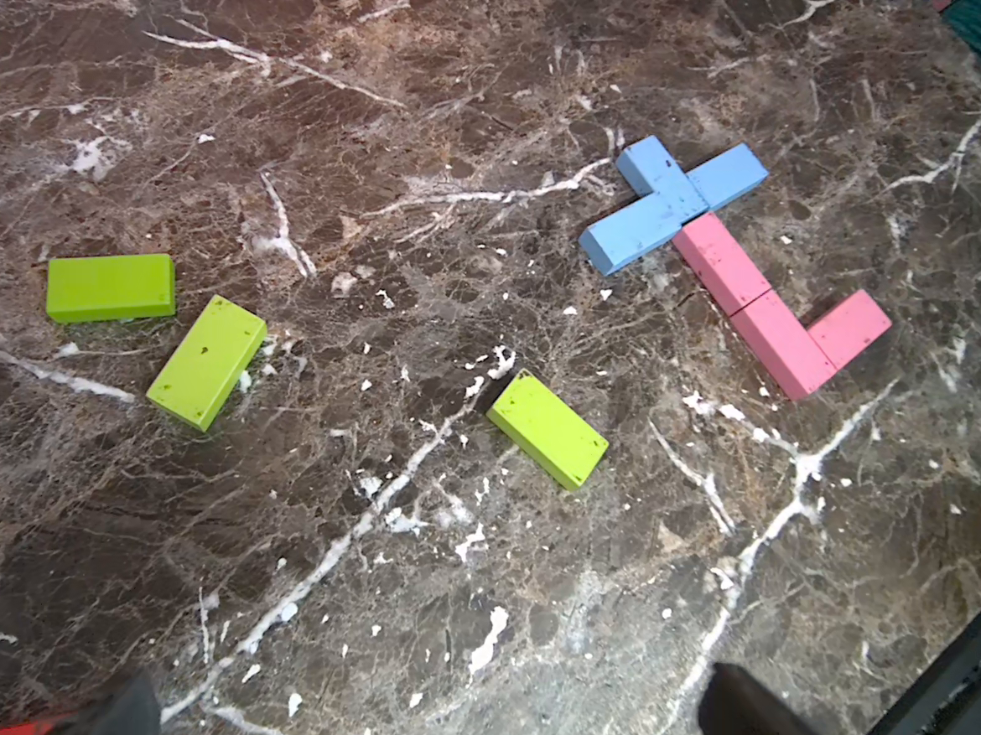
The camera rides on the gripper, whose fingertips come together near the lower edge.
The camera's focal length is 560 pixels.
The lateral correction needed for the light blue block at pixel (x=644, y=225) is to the right.
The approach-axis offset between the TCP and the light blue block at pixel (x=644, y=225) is 30 centimeters.
